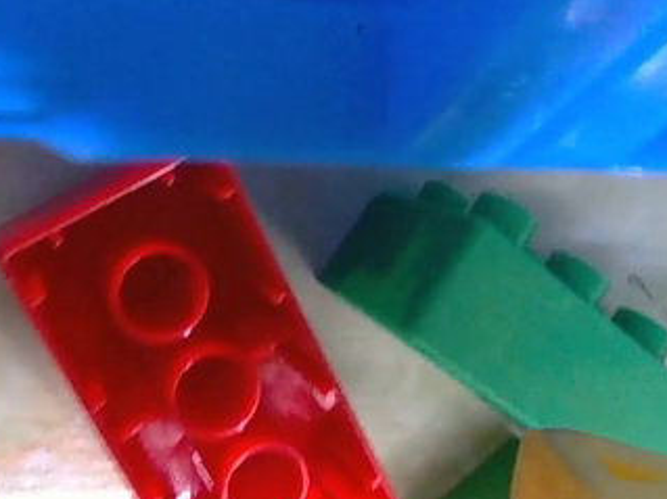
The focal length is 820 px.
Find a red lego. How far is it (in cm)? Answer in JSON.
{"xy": [149, 282], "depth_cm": 11.1}
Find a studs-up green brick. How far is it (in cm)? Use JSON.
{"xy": [442, 268], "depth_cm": 11.0}
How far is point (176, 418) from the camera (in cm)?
11.1
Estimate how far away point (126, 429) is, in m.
0.110
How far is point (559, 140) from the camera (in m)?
0.077
